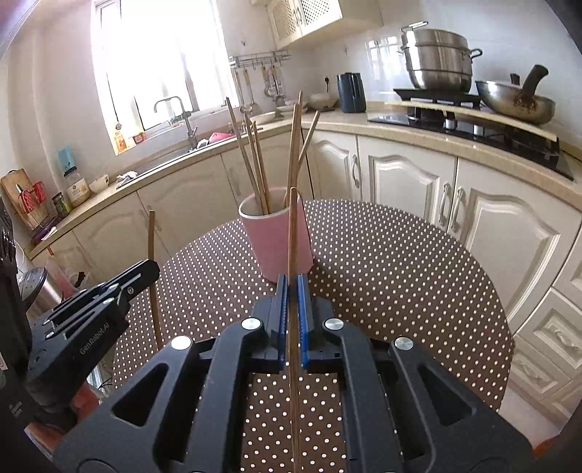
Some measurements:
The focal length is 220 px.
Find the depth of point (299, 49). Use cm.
137.1 centimetres
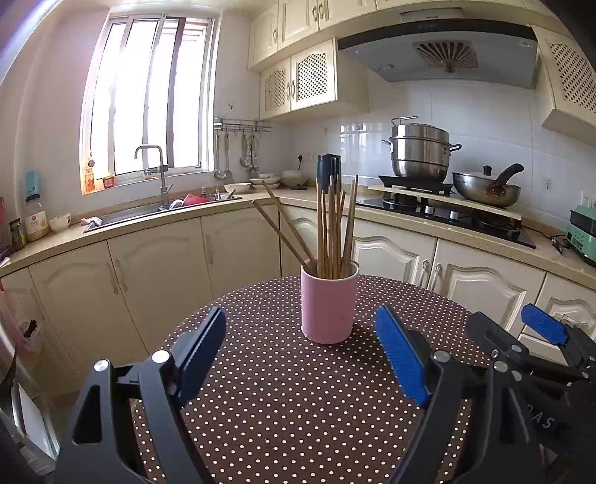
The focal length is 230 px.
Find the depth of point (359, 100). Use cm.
116.4 centimetres
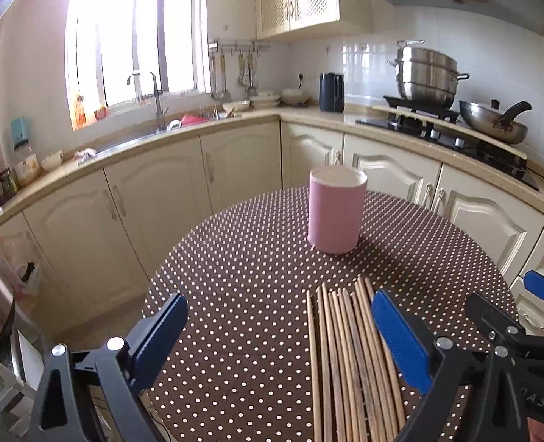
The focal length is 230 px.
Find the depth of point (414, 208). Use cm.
43.9 centimetres
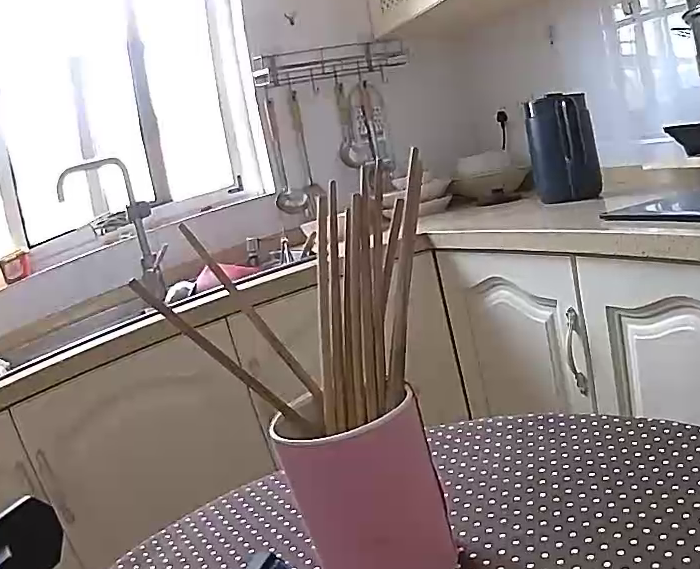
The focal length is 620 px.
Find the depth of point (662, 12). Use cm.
121.0 centimetres
